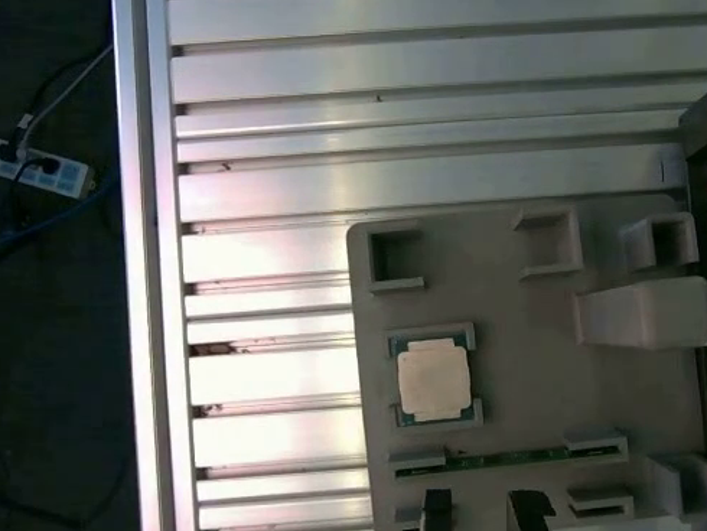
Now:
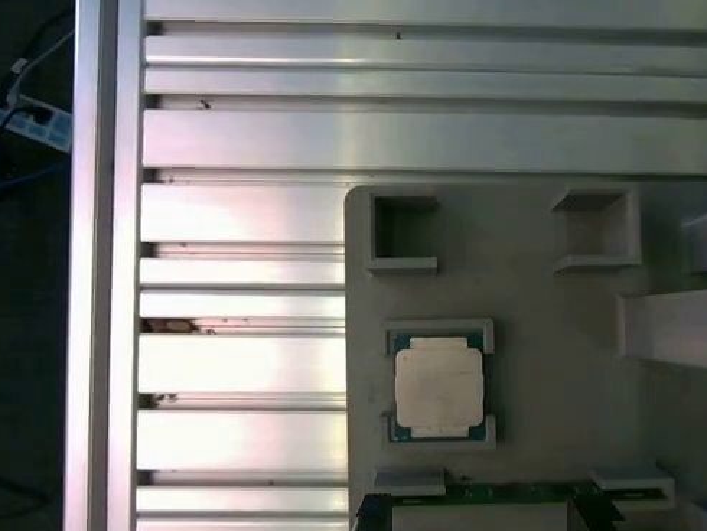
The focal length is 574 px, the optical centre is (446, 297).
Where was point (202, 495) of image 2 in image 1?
[250, 484]
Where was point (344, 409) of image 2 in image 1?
[359, 404]
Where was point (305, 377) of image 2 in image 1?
[324, 381]
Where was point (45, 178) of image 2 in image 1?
[58, 224]
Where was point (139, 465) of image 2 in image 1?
[196, 464]
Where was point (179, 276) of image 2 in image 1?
[216, 308]
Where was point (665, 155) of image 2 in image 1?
[602, 177]
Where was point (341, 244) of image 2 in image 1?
[346, 271]
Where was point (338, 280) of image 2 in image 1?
[345, 301]
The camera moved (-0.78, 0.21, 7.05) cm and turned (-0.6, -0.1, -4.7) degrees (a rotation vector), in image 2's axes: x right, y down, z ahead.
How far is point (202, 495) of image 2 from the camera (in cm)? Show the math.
Same point in image 1: (250, 484)
Lens distortion: small
Corrected for the turn = (250, 484) rotated by (0.6, 0.1, 4.7) degrees = (237, 461)
Parallax in x = 237 - 202 = 35 px
Pixels from centre = 237 - 446 = -209 px
Depth = (focal length · move right - pixels from centre · move ahead) / parallax = (574 · (-0.78) - (-209) · 7.05) / 35 = (-447.72 - (-1473.45)) / 35 = 1025.73 / 35 = 29.3 cm
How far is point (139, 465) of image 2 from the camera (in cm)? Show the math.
Same point in image 1: (196, 464)
Lens distortion: small
Corrected for the turn = (196, 464) rotated by (0.6, 0.1, 4.7) degrees = (185, 436)
Parallax in x = 185 - 139 = 46 px
Pixels from centre = 185 - 446 = -261 px
Depth = (focal length · move right - pixels from centre · move ahead) / parallax = (574 · (-0.78) - (-261) · 7.05) / 46 = (-447.72 - (-1840.05)) / 46 = 1392.33 / 46 = 30.3 cm
